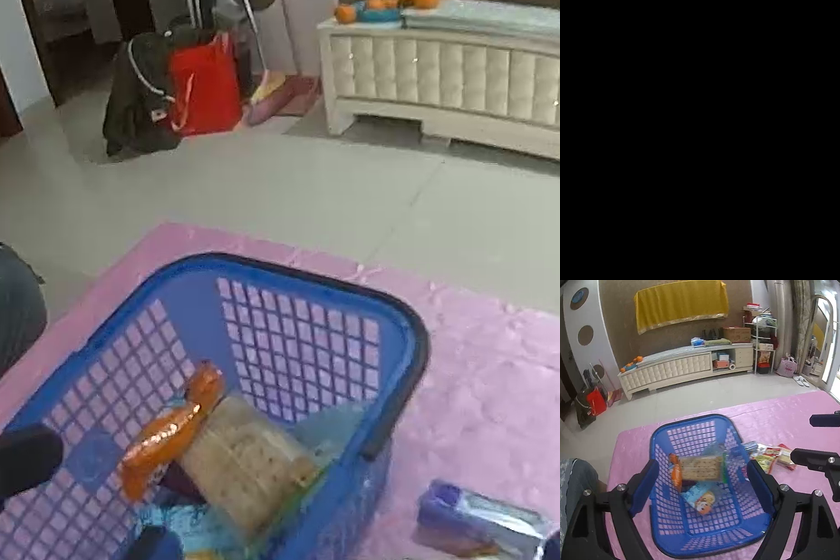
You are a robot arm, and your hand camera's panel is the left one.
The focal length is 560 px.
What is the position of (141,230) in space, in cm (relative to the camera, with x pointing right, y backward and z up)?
(-36.5, -143.9, 13.8)

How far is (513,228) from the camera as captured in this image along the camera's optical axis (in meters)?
1.147

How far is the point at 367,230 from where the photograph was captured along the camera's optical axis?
4.036ft

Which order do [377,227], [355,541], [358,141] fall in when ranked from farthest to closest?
1. [358,141]
2. [377,227]
3. [355,541]

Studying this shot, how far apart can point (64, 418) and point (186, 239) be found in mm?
313

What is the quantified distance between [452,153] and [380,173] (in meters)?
0.214

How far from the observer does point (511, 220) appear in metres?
1.166

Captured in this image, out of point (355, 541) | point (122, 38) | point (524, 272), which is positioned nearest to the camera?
point (355, 541)

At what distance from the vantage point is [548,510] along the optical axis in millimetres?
271

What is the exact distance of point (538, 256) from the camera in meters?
1.061

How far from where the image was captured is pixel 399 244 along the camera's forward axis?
3.844ft

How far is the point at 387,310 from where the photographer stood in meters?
0.258

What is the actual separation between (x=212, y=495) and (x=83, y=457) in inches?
3.01

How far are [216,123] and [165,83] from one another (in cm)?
22.6

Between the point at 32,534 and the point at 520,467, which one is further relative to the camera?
the point at 520,467

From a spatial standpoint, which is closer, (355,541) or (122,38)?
(355,541)

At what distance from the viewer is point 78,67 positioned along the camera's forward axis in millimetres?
3142

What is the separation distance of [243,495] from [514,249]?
99.2 cm

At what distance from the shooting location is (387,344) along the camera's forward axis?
262mm

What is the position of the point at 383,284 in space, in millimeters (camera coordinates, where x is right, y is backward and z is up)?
(84, -450, -3)

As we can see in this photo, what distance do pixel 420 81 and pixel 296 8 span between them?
0.627 m

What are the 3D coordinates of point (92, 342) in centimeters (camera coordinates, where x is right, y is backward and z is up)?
(-10.1, -28.3, -3.0)

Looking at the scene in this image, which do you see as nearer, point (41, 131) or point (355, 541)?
point (355, 541)
